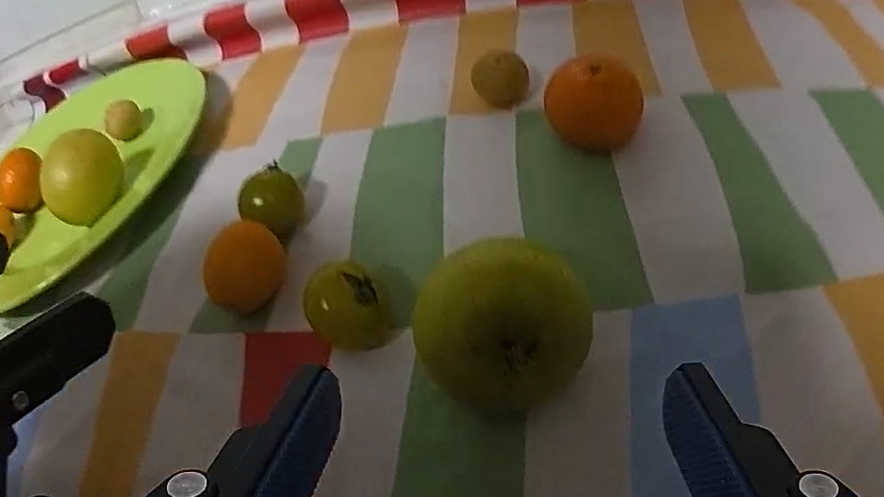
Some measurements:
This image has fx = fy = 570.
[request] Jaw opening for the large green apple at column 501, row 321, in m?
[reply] 0.048 meters
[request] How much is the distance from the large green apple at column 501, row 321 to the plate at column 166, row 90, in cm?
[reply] 30.4 centimeters
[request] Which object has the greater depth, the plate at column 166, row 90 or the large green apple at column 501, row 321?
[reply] The plate
